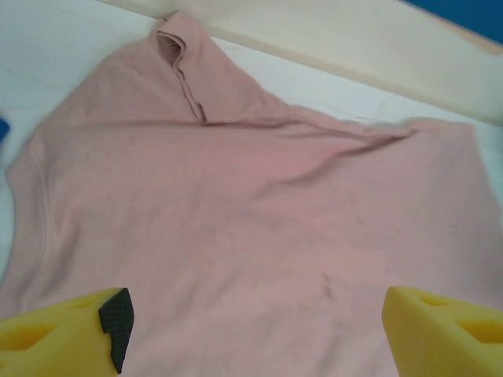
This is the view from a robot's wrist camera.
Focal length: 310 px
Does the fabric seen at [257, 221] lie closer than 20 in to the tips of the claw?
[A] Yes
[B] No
[A]
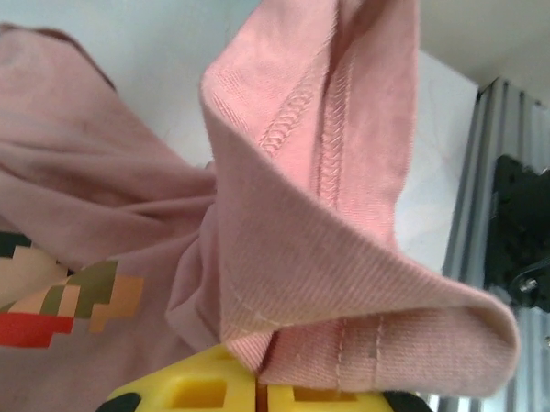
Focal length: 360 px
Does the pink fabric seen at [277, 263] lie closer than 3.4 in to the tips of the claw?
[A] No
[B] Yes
[B]
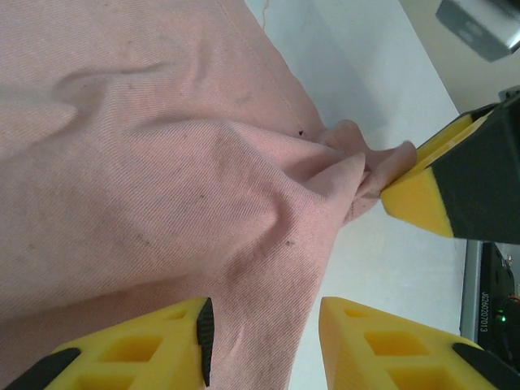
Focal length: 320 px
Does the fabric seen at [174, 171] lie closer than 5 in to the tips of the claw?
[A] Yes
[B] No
[A]
